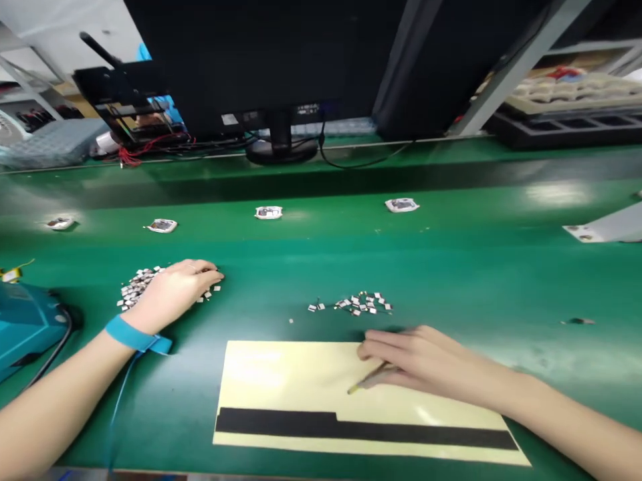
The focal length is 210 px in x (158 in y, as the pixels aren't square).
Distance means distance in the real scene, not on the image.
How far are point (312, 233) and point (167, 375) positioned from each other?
0.323 meters

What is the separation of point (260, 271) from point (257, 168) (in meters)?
0.513

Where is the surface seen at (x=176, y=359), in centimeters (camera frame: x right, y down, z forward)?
(-17.1, 19.0, 21.0)

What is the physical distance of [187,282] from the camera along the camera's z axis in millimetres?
211

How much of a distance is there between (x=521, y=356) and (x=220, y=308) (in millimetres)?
349

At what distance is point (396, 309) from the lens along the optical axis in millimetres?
293

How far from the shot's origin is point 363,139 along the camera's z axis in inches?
24.93

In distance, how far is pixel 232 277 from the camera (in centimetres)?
28.8

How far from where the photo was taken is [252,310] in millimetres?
263

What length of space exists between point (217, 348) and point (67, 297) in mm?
256

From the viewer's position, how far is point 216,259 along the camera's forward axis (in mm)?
311

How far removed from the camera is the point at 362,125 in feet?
2.112

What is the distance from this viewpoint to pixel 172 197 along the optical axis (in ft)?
2.211

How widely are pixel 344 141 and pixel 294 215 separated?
1.261 feet

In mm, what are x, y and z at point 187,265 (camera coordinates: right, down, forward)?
(-171, 43, 236)

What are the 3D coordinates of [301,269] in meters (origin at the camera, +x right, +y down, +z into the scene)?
(-0.031, 0.056, 0.309)

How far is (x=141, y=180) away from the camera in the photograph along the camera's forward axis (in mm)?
589
